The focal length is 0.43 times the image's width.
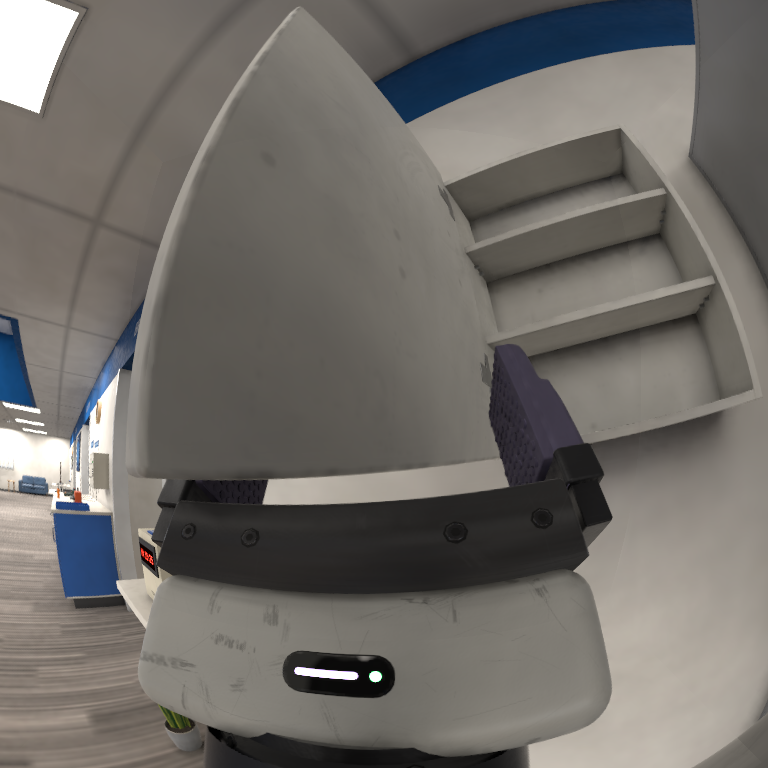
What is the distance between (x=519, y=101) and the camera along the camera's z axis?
1.854 ft

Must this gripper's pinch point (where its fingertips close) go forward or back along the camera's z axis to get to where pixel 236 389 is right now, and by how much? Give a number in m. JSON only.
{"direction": "back", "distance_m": 0.047}

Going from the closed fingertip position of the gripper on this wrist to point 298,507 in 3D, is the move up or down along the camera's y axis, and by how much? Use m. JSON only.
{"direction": "down", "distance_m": 0.022}

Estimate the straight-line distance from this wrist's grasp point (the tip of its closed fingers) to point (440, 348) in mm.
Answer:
119

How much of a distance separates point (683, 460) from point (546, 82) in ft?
3.04

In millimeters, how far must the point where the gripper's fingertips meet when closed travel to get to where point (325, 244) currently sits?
71

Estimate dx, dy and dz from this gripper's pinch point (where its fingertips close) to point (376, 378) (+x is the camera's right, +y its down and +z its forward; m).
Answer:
(0.001, -0.008, 0.019)

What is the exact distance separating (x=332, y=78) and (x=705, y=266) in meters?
0.48

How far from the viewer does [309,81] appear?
156 millimetres

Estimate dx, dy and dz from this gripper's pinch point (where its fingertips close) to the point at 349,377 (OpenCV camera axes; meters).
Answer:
(-0.010, -0.008, 0.001)

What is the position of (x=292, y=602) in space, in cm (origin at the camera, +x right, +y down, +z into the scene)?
(-1.7, 4.1, 5.0)

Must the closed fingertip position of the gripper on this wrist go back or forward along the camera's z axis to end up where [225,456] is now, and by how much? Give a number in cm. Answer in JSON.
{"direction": "back", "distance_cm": 5.5}

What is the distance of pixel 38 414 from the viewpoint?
17.683 ft

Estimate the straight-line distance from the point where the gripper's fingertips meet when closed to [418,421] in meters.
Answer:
0.06

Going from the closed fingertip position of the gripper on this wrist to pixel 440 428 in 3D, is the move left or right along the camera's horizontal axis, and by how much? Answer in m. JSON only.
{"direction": "right", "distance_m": 0.040}

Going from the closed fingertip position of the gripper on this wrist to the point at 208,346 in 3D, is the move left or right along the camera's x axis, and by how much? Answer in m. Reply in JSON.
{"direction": "left", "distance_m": 0.043}

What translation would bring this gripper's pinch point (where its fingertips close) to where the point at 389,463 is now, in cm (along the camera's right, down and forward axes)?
(0.6, 3.0, 1.3)

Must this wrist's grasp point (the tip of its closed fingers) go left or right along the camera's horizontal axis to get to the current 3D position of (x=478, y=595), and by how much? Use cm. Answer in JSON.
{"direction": "right", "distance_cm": 2.1}

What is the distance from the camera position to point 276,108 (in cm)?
12.0

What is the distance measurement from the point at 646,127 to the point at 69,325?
4.19 metres
